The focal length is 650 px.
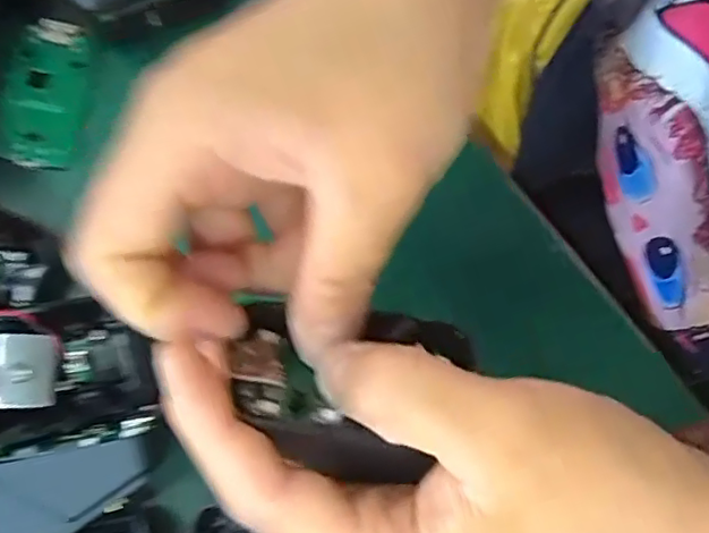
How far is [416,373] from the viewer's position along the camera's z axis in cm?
14.3

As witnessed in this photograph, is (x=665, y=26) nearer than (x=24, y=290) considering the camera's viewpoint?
Yes

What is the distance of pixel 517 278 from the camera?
0.27 metres

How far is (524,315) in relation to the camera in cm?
27.3

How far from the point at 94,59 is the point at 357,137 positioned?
18.8 cm

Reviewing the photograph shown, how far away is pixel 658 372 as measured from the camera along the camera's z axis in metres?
0.26

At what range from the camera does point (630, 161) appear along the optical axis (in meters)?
0.26

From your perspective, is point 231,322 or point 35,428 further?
point 35,428

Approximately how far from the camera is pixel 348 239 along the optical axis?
6.18 inches

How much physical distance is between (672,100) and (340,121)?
5.79 inches

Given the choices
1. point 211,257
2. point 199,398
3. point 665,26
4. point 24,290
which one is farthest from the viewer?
point 24,290

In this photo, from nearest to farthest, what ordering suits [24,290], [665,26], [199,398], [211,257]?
[199,398]
[211,257]
[665,26]
[24,290]

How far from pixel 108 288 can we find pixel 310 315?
48 millimetres

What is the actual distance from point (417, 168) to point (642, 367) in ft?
0.55

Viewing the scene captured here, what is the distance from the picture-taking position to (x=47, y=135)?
28.1 cm

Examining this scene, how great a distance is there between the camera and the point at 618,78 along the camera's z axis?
25.5 cm

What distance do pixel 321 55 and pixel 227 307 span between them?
6.4 cm

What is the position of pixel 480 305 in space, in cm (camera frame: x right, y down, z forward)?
(5.4, 1.7, 27.4)

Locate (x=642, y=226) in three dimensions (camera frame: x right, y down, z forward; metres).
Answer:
(0.122, -0.017, 0.270)

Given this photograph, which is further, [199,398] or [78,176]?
[78,176]

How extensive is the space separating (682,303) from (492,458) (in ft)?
0.53

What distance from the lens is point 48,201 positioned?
11.12 inches

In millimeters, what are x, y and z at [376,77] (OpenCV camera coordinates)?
(5, -42, 147)
